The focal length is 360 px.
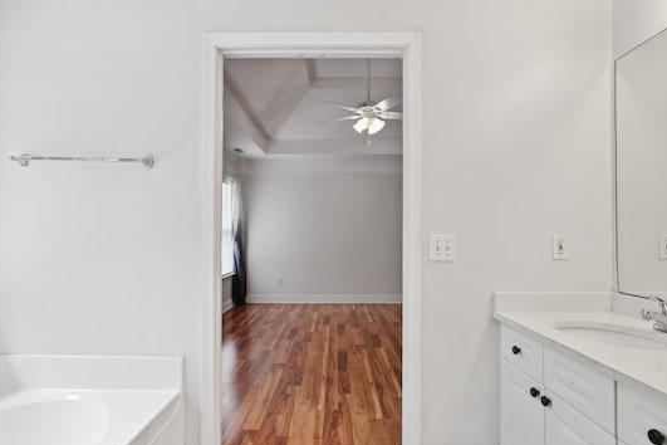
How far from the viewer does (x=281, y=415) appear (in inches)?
90.1

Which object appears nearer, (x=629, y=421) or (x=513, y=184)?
(x=629, y=421)

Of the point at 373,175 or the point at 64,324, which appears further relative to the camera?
the point at 373,175

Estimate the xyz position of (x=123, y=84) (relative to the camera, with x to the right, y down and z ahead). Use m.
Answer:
(-0.98, -0.64, 1.72)

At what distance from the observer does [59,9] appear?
1.74 m

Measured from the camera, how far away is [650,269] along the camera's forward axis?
1.50 metres

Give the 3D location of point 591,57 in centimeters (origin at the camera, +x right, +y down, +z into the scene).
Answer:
(120, -77, 172)

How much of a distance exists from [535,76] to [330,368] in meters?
2.64

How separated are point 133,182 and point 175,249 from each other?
369 millimetres

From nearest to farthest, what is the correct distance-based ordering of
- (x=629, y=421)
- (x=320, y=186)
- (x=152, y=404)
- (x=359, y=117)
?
(x=629, y=421) < (x=152, y=404) < (x=359, y=117) < (x=320, y=186)

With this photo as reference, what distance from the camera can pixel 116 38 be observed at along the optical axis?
1731 mm

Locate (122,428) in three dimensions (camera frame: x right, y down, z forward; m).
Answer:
(-0.80, 0.78, 1.33)

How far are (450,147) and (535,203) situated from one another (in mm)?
476

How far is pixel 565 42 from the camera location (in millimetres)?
1724

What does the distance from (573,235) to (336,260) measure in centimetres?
479

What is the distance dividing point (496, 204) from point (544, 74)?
642 mm

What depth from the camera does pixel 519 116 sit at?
5.61 feet

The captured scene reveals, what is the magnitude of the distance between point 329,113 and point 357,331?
2993 mm

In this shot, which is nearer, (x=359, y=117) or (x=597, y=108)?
(x=597, y=108)

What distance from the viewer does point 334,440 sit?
199 centimetres

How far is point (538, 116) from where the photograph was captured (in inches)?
67.3

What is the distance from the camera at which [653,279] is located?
1.48 meters

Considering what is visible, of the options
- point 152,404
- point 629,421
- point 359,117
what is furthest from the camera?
point 359,117
